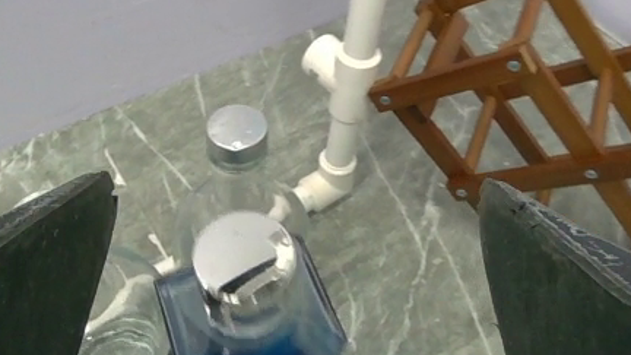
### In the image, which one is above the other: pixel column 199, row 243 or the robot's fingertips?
The robot's fingertips.

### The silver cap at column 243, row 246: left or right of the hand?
left

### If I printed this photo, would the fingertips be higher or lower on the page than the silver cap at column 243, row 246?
Higher.

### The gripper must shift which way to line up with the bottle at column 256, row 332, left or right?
left

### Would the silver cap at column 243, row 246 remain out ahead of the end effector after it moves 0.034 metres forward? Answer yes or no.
No.

